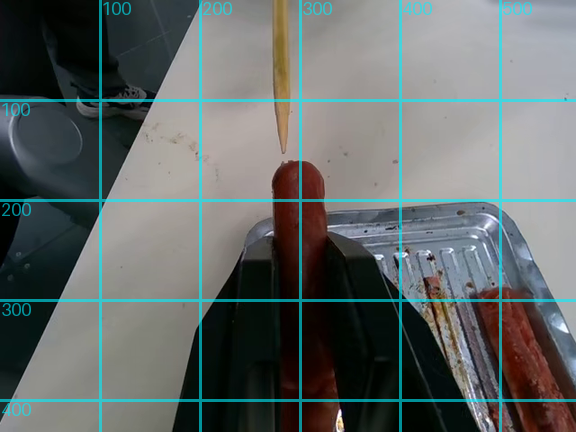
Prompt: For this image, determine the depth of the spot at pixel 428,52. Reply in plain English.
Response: Estimated at 0.256 m.

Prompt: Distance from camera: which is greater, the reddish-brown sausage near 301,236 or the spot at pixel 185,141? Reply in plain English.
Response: The spot at pixel 185,141, by depth.

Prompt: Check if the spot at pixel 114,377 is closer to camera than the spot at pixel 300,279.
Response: No

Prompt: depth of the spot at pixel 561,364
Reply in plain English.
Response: Roughly 0.158 m.

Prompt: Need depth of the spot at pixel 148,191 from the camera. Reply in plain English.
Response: Somewhere near 0.181 m.

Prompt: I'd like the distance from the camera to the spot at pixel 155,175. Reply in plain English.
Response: The spot at pixel 155,175 sits about 0.186 m away.

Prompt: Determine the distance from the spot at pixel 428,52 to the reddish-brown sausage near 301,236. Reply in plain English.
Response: I'd say 0.233 m.

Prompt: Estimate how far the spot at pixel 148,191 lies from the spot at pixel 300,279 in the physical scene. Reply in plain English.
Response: That's roughly 0.125 m.

